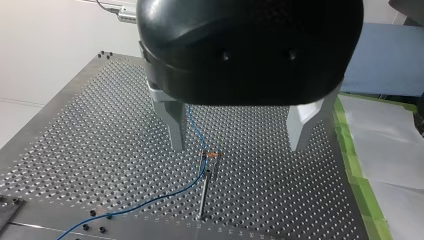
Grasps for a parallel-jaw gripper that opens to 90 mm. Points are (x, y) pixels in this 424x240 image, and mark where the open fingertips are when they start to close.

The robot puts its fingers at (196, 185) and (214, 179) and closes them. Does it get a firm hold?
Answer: Yes

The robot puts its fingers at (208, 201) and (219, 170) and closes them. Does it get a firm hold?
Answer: No

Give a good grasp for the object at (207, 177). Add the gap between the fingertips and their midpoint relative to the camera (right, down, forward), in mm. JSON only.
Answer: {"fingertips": [[197, 182], [215, 184]], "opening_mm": 33, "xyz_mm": [-17, 99, 556]}

